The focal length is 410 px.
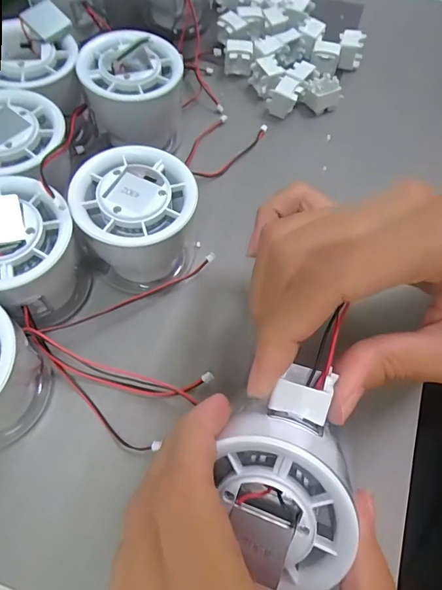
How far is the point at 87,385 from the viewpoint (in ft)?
0.651

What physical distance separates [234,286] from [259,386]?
0.337ft

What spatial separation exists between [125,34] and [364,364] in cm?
22.4

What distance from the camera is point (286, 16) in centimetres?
30.8

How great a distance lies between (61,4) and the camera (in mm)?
274

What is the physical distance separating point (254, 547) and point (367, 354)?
7.2cm

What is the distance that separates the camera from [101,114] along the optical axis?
0.231 m

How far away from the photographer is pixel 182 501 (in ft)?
0.332

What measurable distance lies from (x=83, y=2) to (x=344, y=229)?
0.866 feet

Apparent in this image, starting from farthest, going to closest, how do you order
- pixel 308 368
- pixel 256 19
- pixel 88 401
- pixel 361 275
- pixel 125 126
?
1. pixel 256 19
2. pixel 125 126
3. pixel 88 401
4. pixel 308 368
5. pixel 361 275

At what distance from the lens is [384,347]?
14.4 cm

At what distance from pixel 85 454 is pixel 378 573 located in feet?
0.415

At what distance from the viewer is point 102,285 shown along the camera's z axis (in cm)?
22.3

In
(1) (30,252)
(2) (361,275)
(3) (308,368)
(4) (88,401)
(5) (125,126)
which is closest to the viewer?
(2) (361,275)

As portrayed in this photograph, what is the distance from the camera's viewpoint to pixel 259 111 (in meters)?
0.291

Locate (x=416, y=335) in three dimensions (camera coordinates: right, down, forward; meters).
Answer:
(0.071, 0.015, 0.147)

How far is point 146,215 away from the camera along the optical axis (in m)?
0.181

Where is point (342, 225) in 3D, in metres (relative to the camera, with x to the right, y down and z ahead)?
(0.042, -0.024, 0.142)

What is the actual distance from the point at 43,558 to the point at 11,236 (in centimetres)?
13.5

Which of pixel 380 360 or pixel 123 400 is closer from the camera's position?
pixel 380 360

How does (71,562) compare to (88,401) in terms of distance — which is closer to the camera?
(71,562)

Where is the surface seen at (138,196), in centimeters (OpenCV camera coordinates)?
(-3.8, -4.5, 18.7)
